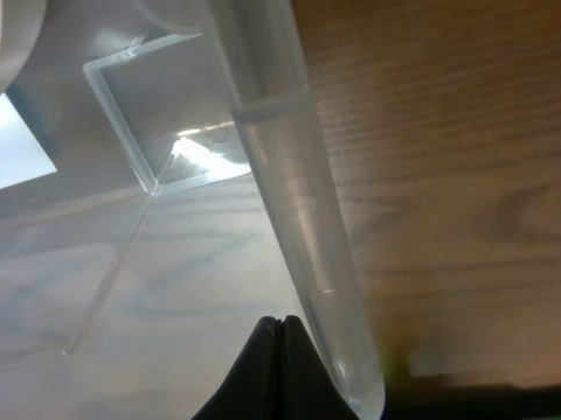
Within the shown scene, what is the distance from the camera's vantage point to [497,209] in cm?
21.2

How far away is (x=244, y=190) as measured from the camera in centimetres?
20.6

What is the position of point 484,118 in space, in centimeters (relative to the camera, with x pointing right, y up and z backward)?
(9.9, 4.4, -18.3)

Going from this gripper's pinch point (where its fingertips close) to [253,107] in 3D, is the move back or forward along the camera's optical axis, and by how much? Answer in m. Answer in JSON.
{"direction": "forward", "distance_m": 0.088}

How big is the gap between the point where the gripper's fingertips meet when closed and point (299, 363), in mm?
25

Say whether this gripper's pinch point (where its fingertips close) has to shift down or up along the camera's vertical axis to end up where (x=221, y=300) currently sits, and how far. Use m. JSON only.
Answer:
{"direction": "down", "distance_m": 0.026}

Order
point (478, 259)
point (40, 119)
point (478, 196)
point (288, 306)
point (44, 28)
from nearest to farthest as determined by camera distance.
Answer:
point (44, 28) → point (40, 119) → point (478, 196) → point (478, 259) → point (288, 306)

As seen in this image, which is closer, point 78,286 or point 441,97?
point 441,97

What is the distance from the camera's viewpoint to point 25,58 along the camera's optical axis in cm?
16.7

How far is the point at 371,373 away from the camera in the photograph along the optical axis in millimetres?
300

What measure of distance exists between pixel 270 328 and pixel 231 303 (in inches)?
6.81

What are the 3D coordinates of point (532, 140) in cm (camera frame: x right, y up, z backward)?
(12.6, 3.5, -18.9)

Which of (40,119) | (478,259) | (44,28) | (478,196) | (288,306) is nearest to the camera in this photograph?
(44,28)

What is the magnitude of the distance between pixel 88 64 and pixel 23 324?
20.2 cm

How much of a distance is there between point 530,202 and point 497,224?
0.020m

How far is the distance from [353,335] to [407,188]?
4.93 inches

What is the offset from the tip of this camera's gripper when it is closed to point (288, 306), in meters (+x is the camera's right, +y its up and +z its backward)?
(0.006, -0.031, -0.161)

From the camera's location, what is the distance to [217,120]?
0.605ft

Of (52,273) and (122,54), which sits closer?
(122,54)

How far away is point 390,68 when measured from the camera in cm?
17.0

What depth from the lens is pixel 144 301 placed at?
0.253 meters

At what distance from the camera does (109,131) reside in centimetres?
18.6

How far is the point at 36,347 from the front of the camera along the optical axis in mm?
280

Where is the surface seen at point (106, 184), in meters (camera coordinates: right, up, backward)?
(-0.094, 0.014, -0.203)

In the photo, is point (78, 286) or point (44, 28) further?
point (78, 286)

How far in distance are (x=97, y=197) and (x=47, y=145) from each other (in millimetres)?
36

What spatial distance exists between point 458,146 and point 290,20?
0.103 m
